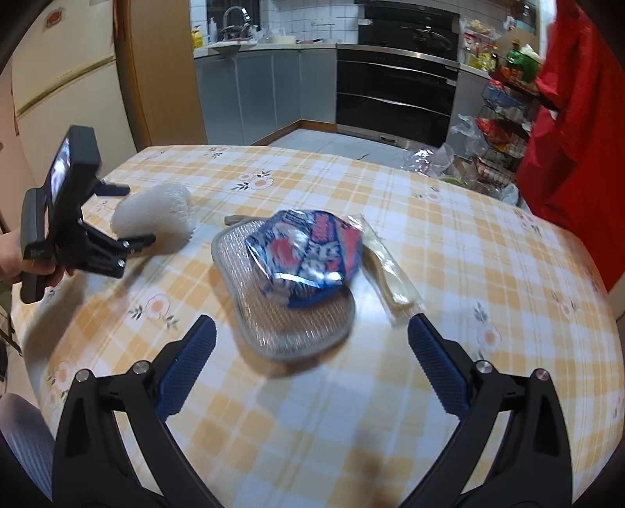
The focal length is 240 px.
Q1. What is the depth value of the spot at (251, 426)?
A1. 13.4 cm.

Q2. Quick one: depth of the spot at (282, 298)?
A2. 16.3 cm.

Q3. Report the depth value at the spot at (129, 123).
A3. 68.8 cm.

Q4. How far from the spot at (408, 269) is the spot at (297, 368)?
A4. 14.5 cm.

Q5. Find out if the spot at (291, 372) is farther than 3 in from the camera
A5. Yes.

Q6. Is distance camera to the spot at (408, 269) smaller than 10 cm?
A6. No.

